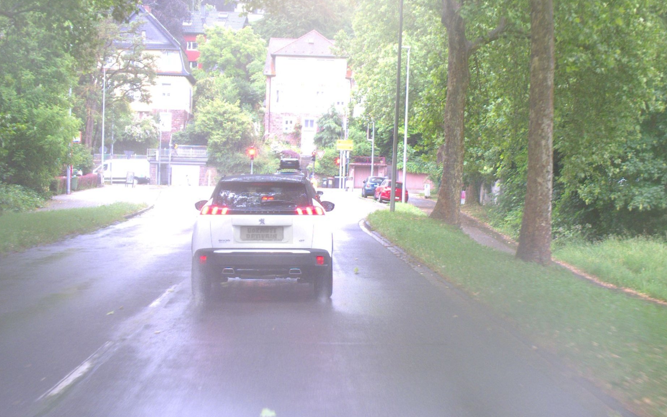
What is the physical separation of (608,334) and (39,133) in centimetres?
4341

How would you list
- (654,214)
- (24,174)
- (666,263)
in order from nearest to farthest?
(666,263)
(654,214)
(24,174)

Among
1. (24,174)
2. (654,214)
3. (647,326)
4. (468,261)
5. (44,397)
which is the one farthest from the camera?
(24,174)

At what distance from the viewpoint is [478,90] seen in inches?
1625

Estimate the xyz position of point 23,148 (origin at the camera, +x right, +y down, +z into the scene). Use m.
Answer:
(-12.97, -2.47, 51.68)

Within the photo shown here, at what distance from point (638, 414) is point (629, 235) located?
4148cm

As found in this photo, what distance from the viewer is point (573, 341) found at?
432 inches

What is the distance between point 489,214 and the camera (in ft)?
221

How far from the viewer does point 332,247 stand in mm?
14596

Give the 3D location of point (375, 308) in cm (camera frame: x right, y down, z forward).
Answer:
(49, 117, 1443)

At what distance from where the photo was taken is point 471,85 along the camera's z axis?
3743 cm

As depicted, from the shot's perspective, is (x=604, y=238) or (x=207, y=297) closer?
(x=207, y=297)

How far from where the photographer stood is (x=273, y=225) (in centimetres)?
1449

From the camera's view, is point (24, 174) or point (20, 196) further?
point (24, 174)

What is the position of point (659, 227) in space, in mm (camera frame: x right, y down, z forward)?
(12645, 725, 47956)

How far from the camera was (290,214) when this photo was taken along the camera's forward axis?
14.5 metres

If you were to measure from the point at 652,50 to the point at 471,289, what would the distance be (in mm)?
20600

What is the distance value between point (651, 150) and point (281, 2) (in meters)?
15.7

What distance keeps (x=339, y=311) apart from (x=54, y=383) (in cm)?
589

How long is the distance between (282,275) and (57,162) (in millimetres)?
40663

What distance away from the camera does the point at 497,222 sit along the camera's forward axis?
208ft

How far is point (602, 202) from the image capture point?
153ft

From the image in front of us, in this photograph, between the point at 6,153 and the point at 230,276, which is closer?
the point at 230,276
